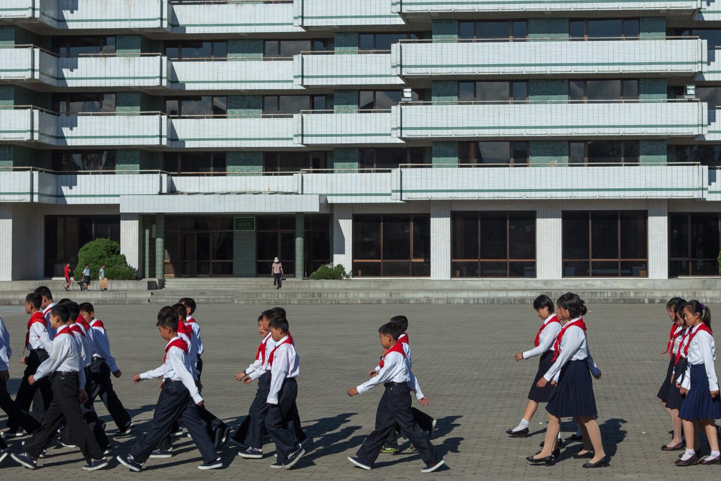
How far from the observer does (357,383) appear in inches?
721

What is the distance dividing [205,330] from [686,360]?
19391 mm

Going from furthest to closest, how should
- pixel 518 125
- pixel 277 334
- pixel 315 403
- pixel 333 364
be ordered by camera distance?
pixel 518 125
pixel 333 364
pixel 315 403
pixel 277 334

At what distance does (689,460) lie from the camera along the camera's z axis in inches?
450

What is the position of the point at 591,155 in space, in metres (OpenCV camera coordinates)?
(10.41, -3.82, 46.86)

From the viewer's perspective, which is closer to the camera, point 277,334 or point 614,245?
point 277,334

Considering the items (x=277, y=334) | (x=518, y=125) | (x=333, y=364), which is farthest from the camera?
(x=518, y=125)

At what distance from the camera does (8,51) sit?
49682 millimetres

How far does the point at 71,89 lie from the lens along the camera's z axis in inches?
2071

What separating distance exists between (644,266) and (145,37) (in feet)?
87.2

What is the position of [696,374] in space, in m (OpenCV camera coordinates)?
(3.62, 1.45, 11.20)

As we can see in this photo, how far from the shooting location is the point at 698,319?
1121 cm

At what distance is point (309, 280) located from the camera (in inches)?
1867

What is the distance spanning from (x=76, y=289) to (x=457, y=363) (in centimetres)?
2833

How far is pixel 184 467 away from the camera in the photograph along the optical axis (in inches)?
473

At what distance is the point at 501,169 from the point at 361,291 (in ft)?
29.2

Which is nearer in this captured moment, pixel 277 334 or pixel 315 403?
pixel 277 334

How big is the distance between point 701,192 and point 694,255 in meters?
4.06

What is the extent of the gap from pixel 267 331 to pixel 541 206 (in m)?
36.3

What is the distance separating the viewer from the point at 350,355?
22521 millimetres

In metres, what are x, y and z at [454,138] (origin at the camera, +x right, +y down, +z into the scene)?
(4.17, -4.54, 46.57)

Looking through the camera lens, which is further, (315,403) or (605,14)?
(605,14)

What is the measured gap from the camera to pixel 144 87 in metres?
51.5
